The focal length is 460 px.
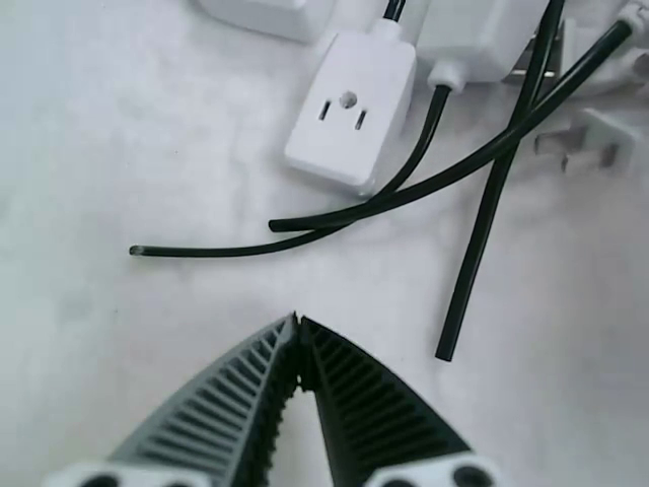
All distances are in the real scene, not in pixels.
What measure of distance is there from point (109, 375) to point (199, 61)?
4.17 inches

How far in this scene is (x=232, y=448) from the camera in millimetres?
84

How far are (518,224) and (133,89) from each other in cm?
13.2

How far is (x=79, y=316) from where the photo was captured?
149mm

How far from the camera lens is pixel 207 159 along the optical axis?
0.149 metres

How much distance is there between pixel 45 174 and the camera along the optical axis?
16.1cm

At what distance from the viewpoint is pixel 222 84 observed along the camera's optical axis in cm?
15.3

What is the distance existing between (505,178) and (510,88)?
0.031 meters

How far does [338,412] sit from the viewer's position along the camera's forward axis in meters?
0.094

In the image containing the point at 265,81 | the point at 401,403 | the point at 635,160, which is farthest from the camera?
the point at 265,81

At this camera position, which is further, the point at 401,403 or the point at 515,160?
the point at 515,160

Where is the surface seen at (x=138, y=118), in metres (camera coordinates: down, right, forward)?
(-0.041, -0.060, 0.157)

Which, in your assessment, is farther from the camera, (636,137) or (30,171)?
(30,171)

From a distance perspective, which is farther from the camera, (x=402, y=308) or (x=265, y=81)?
(x=265, y=81)

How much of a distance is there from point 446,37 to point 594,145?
0.047m

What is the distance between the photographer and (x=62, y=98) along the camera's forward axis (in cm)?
16.4

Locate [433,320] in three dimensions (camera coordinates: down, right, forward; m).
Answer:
(0.023, 0.033, 0.127)

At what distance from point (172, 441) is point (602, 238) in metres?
0.116

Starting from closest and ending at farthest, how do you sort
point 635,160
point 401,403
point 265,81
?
point 401,403 < point 635,160 < point 265,81

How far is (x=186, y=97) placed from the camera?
155 mm

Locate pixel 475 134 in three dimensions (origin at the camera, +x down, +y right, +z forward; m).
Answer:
(-0.030, 0.047, 0.134)

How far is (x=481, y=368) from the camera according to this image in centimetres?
12.3
